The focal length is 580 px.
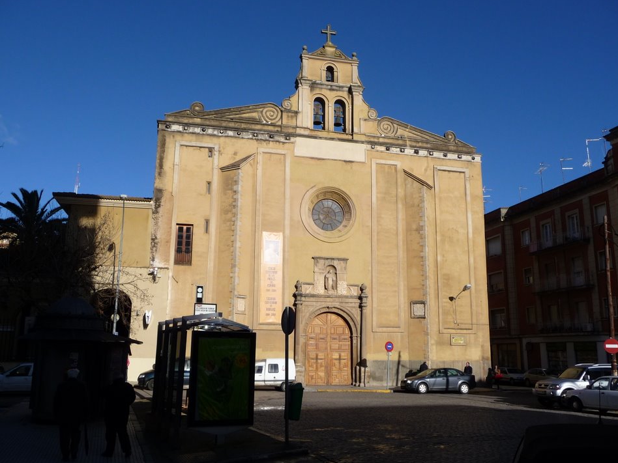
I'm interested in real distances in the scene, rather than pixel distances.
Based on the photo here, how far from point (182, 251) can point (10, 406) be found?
1161 cm

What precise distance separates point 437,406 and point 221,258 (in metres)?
13.5

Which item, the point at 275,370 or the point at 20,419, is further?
the point at 275,370

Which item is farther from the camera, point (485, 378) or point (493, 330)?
point (493, 330)

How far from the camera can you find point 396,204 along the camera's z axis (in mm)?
32198

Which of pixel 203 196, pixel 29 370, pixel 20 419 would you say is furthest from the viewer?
pixel 203 196

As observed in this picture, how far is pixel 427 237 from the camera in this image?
3183 centimetres

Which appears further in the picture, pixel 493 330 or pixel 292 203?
pixel 493 330

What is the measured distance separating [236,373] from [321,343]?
63.7ft

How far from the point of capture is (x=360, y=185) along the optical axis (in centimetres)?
3202

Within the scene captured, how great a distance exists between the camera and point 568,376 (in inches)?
861

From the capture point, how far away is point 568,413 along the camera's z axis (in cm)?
1854

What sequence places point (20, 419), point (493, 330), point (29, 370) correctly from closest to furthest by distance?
point (20, 419), point (29, 370), point (493, 330)

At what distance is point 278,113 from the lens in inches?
1257

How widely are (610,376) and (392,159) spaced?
55.6ft

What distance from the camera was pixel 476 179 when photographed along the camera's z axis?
3386cm

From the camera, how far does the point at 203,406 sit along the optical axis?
1047 centimetres

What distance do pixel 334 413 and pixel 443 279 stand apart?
16.4 meters

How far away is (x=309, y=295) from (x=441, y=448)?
19.1m

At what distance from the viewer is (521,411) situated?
728 inches

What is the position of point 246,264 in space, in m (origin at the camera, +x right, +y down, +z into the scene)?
(-3.14, 1.67, 29.16)

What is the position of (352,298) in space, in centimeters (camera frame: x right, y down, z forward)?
(227, 351, 3035)

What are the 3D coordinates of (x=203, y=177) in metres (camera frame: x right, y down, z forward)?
(-5.47, -2.79, 29.87)
